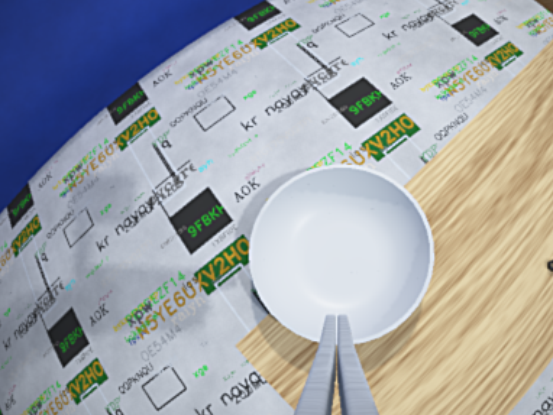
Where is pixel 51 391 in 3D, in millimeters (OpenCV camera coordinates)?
(-246, 184, 294)

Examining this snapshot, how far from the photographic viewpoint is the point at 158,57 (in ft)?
1.516

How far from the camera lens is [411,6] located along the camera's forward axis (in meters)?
0.371

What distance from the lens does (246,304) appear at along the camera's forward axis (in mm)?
288

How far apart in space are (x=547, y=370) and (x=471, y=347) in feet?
0.264

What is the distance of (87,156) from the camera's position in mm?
376

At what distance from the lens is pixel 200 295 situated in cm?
29.8

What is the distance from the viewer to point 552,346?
22.3cm

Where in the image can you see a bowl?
[342, 252]

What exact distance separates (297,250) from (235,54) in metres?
0.239

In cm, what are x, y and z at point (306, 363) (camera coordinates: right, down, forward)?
(2.1, 12.3, 26.3)

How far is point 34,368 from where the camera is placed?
1.002 feet

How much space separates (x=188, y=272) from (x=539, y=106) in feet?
1.286

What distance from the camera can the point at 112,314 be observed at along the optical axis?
0.307 meters
